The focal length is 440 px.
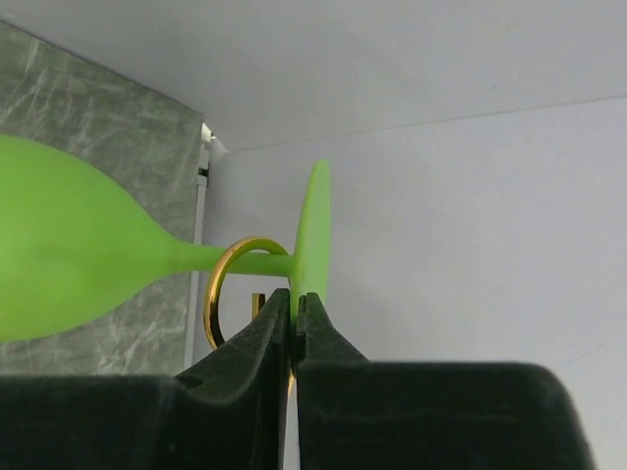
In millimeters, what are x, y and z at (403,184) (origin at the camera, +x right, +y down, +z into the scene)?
(79, -44, 385)

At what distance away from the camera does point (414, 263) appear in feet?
1.220

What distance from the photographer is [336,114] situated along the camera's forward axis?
0.392 meters

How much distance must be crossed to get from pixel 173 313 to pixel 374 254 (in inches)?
7.97

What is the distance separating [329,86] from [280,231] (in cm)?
15.7

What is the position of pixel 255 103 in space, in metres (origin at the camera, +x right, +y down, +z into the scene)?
(-0.052, -0.118, 0.399)

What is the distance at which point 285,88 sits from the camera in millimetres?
364

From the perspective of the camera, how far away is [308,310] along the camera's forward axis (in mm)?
119

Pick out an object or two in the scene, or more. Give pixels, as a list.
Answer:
- lime-green wine glass (47, 255)

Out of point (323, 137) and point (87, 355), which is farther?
point (323, 137)

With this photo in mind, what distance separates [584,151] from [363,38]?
17.6cm

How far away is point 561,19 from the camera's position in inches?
9.77

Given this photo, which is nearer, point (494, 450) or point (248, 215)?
point (494, 450)

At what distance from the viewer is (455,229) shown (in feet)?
1.169

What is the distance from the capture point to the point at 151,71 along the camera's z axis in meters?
0.371

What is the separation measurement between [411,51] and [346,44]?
0.044m

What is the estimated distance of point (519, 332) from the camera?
32.2 centimetres

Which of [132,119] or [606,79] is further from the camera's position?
[132,119]
